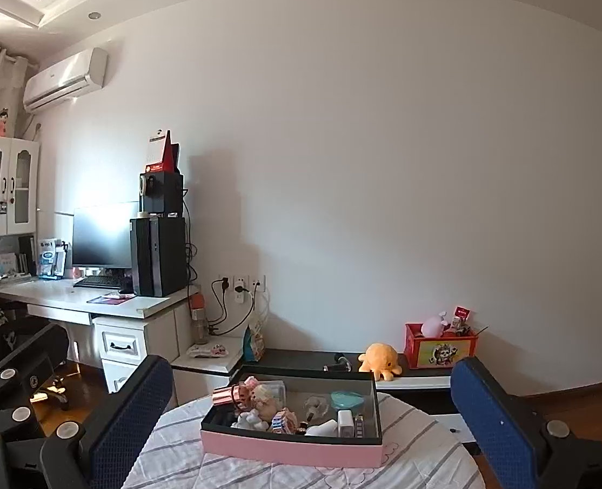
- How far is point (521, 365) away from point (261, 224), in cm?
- Roughly 167.4 cm.
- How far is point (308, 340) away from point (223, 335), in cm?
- Roughly 45.3 cm.
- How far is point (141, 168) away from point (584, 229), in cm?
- Roughly 266.0 cm.
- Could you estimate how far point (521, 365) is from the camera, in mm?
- Roughly 1525 mm.
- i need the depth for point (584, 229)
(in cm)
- Roughly 144.3 cm.
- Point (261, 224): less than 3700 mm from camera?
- Yes.
